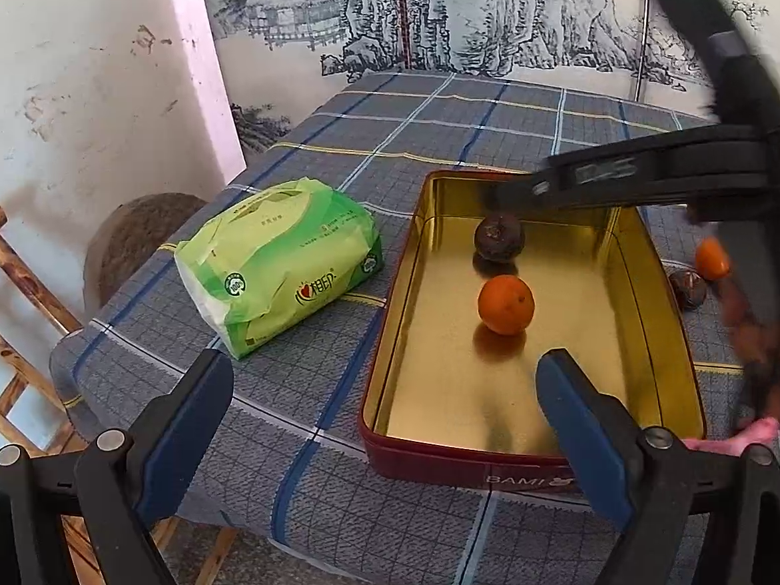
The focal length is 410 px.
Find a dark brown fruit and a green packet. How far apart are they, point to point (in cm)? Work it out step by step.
Dark brown fruit: at (500, 234), depth ≈ 30.4 cm
Green packet: at (289, 248), depth ≈ 26.8 cm
Gap in the image plane ≈ 15.2 cm
Depth gap = 30.4 - 26.8 = 3.6 cm
Total distance = sqrt(gap in the image plane^2 + depth gap^2) = sqrt(15.2^2 + 3.6^2) = 15.6 cm
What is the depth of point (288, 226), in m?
0.28
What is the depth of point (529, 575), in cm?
13.6
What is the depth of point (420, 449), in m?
0.16
